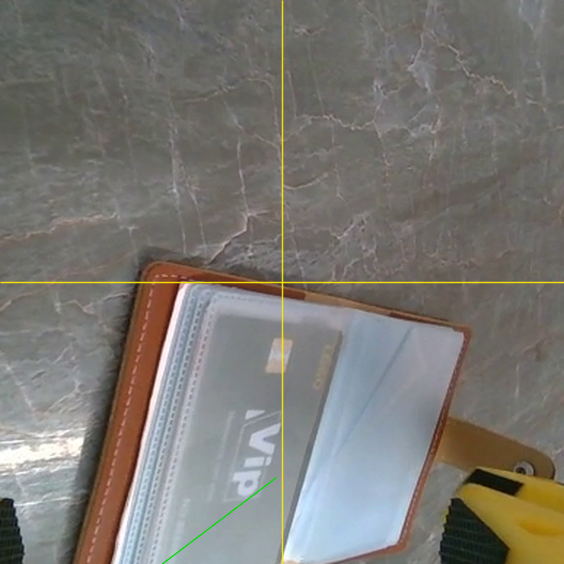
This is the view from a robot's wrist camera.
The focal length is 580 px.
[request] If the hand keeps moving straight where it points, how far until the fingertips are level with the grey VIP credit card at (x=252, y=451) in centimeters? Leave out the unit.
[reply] 7.3
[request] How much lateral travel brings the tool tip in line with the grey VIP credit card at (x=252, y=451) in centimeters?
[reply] right 0.7
